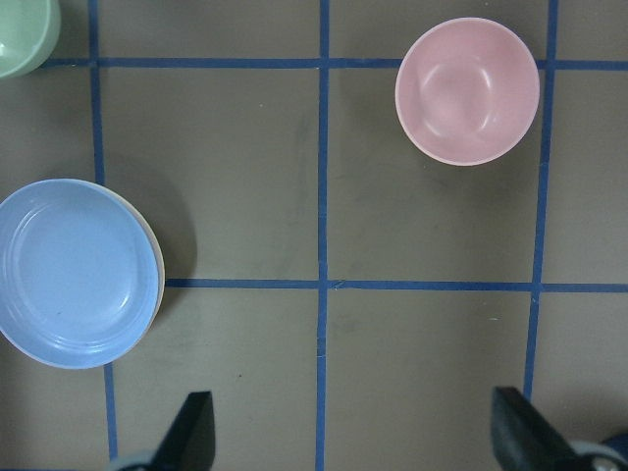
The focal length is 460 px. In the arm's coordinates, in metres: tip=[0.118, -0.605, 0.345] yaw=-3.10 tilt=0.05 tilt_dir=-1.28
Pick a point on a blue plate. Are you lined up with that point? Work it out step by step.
Blue plate: at (81, 262)
Where the gripper would land: (331, 266)
Offset right in the picture ≈ -0.276 m
Offset up in the picture ≈ 0.012 m
Picture right, in the arm's axes = (cos(yaw), sin(yaw)) = (cos(-3.10), sin(-3.10)) = (-0.999, -0.042)
Picture up, in the arm's axes = (-sin(yaw), cos(yaw)) = (0.042, -0.999)
Move = offset right × picture right + offset up × picture up = -0.276 × (-0.999, -0.042) + 0.012 × (0.042, -0.999) = (0.276, 0.000) m
New position = tip + move = (0.118, -0.605) + (0.276, 0.000) = (0.394, -0.605) m
Length of the move = √(0.276² + 0.000²) = 0.276 m
Lined up (within 0.02 m)? 0.276 ≥ 0.02, so no
